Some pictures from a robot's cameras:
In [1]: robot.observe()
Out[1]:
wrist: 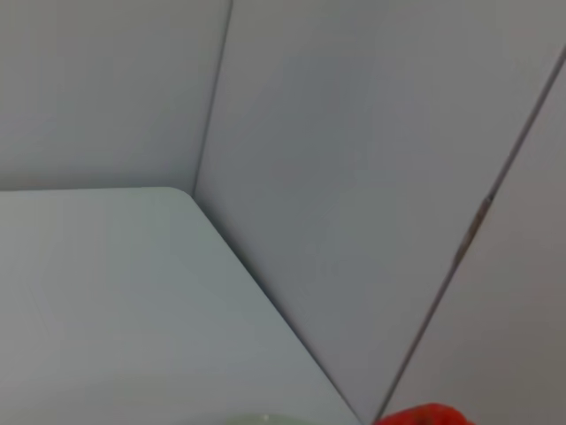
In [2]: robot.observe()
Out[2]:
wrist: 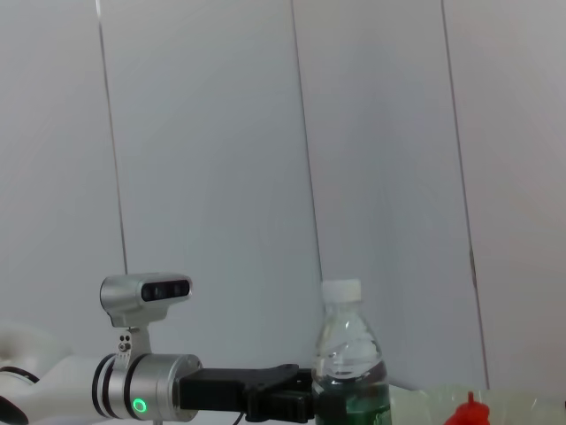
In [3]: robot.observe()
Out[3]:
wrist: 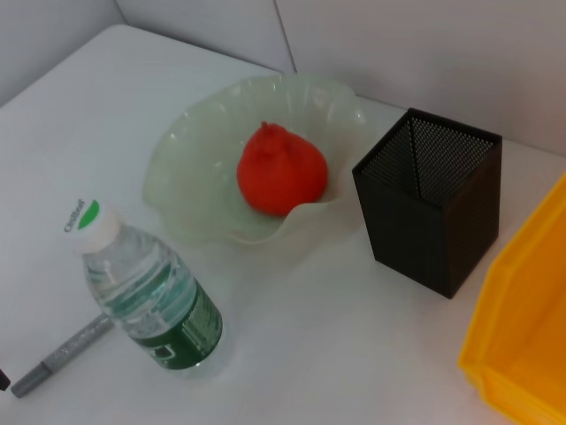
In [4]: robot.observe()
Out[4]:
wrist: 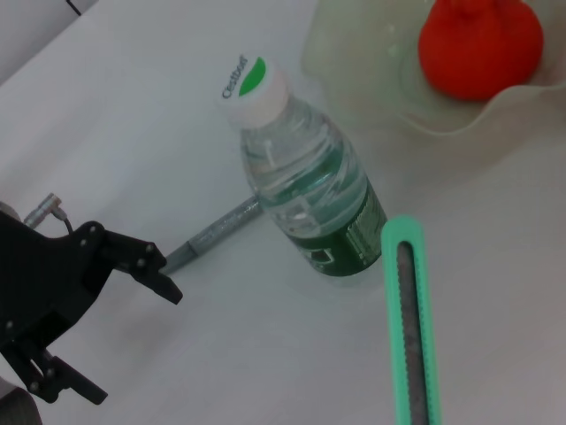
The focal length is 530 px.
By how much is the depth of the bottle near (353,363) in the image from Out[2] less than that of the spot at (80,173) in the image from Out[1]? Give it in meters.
0.234m

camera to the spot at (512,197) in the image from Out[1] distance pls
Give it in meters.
0.306m

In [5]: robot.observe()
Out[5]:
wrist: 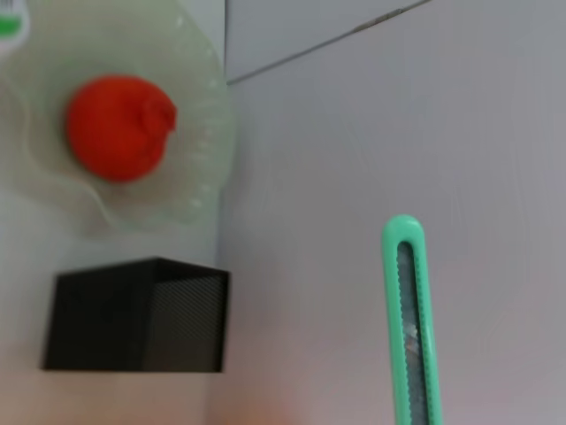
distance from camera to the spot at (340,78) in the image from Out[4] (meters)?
0.423m

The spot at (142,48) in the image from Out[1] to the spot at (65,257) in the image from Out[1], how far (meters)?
0.234m

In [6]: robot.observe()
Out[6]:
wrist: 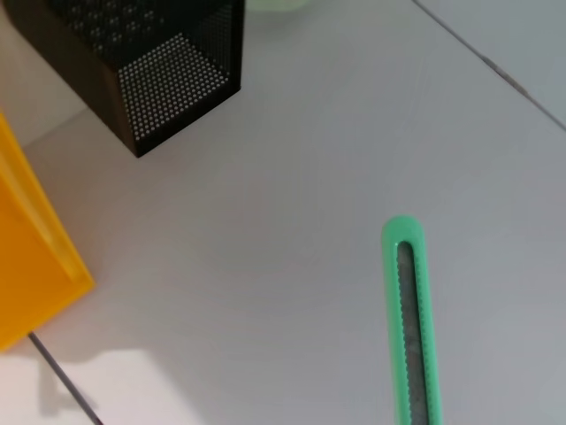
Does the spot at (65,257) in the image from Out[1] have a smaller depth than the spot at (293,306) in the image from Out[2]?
Yep

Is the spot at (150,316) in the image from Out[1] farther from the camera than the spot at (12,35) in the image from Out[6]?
Yep

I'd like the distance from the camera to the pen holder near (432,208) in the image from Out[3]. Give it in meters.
0.330m

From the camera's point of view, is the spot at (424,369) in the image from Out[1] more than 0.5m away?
Nope

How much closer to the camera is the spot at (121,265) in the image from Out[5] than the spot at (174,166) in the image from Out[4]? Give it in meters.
0.145m

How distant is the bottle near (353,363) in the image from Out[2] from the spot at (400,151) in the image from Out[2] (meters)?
0.475m

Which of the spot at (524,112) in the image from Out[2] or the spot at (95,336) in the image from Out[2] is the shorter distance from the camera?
The spot at (524,112) in the image from Out[2]

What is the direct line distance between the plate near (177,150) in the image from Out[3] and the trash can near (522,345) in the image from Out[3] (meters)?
0.354m

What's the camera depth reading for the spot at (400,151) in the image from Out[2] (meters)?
0.800m

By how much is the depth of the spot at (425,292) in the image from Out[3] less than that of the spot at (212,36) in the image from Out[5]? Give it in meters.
0.174m

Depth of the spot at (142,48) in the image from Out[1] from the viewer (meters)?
0.574m

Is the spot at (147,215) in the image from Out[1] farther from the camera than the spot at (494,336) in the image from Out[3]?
Yep

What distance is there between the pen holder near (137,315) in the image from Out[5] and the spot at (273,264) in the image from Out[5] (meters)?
0.181m

